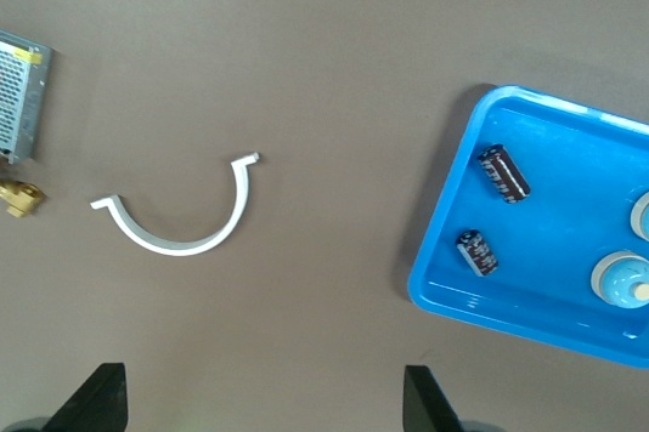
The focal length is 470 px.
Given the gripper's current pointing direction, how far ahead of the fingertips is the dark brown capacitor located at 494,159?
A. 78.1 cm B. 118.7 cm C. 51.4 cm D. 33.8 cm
D
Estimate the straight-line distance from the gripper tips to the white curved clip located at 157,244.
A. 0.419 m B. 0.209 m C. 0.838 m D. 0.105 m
A
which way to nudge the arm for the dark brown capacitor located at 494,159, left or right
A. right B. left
A
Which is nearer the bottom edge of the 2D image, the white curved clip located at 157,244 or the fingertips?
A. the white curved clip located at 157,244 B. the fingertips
B
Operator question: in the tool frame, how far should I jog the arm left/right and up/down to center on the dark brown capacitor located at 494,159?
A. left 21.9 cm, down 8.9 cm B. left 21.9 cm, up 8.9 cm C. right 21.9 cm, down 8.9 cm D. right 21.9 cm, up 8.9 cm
D
